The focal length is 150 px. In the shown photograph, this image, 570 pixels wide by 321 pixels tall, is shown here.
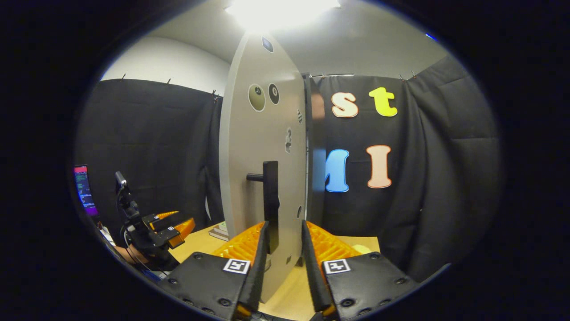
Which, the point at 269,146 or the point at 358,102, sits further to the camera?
the point at 358,102

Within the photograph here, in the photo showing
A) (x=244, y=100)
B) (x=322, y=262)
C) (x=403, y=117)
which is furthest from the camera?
(x=403, y=117)

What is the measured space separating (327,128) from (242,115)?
0.871m

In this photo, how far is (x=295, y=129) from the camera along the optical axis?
0.373m

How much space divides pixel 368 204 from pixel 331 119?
0.721m

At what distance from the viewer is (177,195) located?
893 millimetres

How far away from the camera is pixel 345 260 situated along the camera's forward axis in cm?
6.3

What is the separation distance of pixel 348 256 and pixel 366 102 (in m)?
1.161

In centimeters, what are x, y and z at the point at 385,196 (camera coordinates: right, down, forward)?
(67.7, 25.4, 77.5)

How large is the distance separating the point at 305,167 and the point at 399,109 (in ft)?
3.308

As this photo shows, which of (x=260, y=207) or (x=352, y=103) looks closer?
(x=260, y=207)

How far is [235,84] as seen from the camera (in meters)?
0.146

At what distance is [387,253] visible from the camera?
2.207 feet

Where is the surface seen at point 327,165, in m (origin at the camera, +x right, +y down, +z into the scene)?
(0.270, 0.013, 0.894)

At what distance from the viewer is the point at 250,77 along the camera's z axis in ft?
0.571

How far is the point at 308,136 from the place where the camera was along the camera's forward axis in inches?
18.20

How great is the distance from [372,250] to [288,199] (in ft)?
2.546

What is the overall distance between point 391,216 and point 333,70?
1486 mm

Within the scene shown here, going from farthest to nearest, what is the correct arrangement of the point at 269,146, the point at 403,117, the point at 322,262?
the point at 403,117 → the point at 269,146 → the point at 322,262

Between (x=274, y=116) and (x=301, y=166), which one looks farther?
(x=301, y=166)

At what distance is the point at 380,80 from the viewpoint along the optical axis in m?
0.835

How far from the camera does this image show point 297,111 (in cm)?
39.5

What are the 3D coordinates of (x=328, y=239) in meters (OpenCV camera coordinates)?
(0.035, 0.071, 0.099)
